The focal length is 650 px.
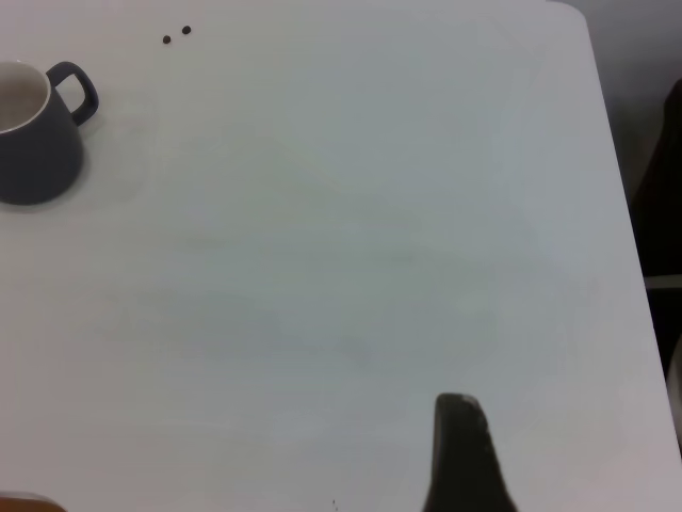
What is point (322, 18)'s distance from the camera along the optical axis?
0.67 m

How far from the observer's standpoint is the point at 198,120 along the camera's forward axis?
0.59 meters

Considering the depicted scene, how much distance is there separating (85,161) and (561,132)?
427 mm

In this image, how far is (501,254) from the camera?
53.4cm

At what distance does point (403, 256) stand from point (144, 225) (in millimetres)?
214

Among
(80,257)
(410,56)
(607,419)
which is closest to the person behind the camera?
(607,419)

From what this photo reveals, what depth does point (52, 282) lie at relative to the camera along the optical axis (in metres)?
0.51

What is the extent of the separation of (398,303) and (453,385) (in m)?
0.08

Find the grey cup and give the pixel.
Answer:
[37, 149]

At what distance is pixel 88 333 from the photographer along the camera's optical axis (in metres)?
0.49

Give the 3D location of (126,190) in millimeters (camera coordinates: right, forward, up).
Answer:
(-177, 551, 60)

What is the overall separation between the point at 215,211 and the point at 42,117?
0.479 feet

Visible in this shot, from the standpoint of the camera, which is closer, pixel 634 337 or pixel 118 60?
pixel 634 337

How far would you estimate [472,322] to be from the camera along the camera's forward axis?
0.50m

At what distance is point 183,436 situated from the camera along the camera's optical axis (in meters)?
0.45

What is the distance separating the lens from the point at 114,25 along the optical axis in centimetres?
64.7

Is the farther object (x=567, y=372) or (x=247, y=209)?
(x=247, y=209)

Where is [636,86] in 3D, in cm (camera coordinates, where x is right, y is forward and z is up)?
(39.6, 86.1, 23.0)
